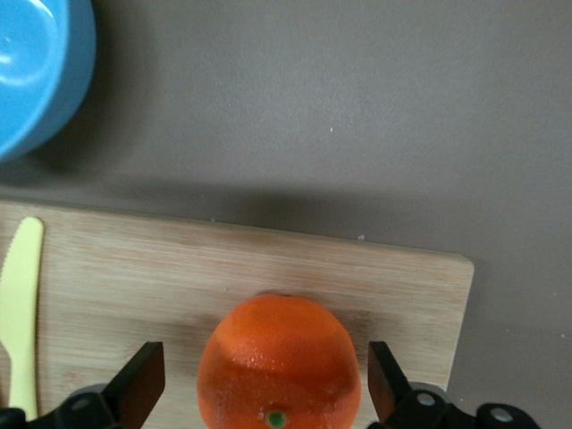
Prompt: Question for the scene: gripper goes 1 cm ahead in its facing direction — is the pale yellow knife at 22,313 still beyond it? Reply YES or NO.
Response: YES.

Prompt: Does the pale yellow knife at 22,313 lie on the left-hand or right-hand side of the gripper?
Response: Left.

